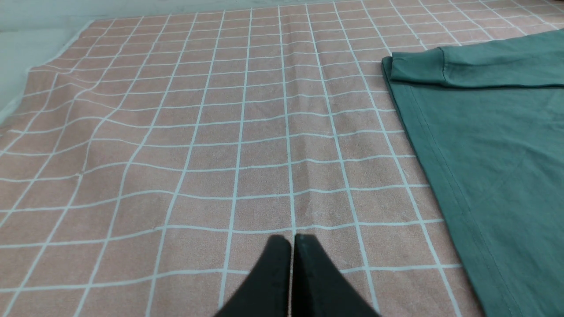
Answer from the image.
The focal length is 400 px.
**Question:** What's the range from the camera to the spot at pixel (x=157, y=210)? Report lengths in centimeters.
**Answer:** Depth: 31.7 centimeters.

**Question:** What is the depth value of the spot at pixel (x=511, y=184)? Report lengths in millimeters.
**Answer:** Looks like 316 millimeters.

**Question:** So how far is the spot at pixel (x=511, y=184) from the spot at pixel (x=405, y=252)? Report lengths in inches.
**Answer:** ~4.5 inches

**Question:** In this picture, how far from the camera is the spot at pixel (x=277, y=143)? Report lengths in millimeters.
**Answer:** 380 millimeters, roughly.

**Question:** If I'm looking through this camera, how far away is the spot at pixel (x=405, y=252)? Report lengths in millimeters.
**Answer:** 273 millimeters from the camera.

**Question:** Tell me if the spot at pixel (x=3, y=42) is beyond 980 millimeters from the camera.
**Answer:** no

